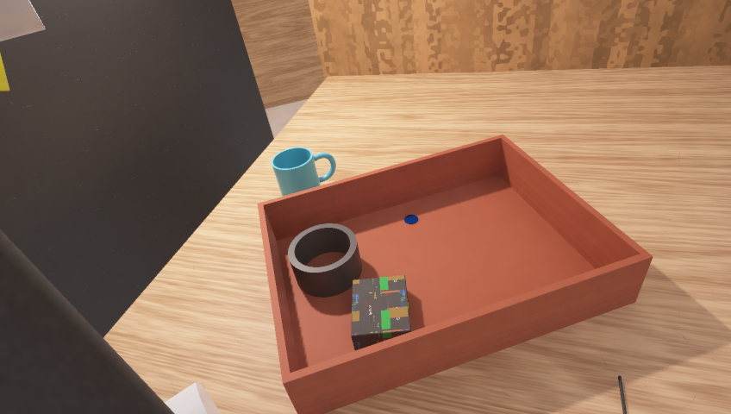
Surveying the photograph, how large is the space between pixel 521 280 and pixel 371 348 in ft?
0.769

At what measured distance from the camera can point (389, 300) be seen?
0.506 m

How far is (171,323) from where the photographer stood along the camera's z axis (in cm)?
57.0

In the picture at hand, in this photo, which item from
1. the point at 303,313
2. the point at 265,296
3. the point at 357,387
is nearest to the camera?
the point at 357,387

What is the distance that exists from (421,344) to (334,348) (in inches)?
4.91

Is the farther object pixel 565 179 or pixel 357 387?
pixel 565 179

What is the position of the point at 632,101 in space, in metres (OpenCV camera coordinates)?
(0.536, -0.212, 0.854)

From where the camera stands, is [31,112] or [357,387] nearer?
[357,387]

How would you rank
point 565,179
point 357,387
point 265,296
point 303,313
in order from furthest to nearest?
point 565,179 > point 265,296 > point 303,313 > point 357,387

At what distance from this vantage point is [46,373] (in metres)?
0.170

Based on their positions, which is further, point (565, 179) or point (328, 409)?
point (565, 179)

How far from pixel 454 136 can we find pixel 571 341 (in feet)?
1.564

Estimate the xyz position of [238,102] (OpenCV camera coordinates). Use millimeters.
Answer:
(-366, -301, 1224)

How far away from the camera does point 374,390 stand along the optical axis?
445 millimetres

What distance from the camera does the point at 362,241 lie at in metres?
0.639

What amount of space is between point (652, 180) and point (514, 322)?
392mm

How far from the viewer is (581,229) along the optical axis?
0.542 meters

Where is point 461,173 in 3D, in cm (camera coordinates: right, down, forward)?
(15.7, -5.4, 69.5)

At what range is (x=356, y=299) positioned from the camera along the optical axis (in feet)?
1.687

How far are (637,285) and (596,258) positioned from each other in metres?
0.061

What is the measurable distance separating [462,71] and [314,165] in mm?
570

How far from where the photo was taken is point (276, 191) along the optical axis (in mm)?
780

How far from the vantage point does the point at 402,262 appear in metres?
0.592
